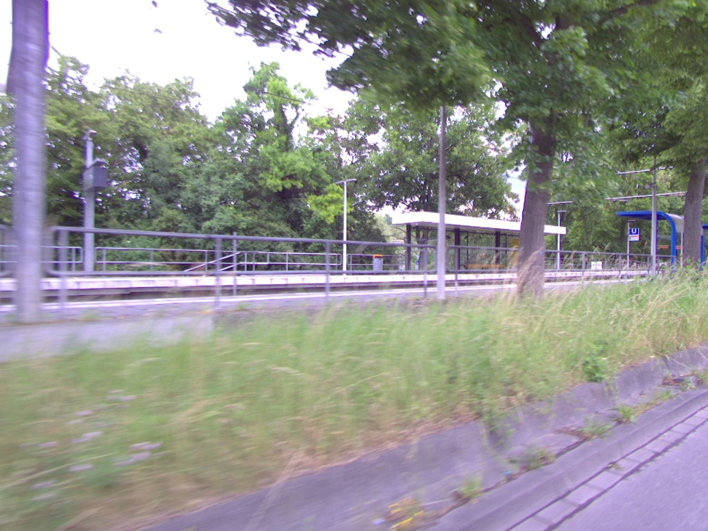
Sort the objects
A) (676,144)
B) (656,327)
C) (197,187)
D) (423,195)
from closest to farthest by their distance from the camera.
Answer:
(656,327)
(676,144)
(197,187)
(423,195)

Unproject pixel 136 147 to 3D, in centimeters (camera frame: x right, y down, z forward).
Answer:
(-1213, -640, 2740)

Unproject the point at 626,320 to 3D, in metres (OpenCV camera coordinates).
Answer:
(3.76, 0.73, 6.29)

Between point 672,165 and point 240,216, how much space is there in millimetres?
17412

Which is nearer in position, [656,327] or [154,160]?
[656,327]

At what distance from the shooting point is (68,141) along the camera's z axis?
24150 mm

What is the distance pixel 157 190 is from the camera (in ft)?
80.7

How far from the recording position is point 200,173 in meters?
23.4

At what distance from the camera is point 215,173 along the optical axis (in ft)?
80.7

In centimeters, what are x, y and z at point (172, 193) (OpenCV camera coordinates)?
(-918, -354, 2461)

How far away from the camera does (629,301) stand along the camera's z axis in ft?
22.3

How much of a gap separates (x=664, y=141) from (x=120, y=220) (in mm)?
23216

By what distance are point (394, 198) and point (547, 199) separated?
2145 cm

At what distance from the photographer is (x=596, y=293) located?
299 inches

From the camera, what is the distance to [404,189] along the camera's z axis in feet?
85.6

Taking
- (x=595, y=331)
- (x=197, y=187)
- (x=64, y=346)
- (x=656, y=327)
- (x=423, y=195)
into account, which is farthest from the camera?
(x=423, y=195)

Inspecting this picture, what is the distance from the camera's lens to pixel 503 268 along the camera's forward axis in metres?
9.28

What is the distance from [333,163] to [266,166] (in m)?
4.37

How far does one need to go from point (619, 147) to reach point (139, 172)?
21.5 m

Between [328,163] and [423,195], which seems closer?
[423,195]

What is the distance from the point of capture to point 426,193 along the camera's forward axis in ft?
91.9

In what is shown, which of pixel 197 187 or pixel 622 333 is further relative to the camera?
pixel 197 187

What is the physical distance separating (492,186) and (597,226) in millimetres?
16703
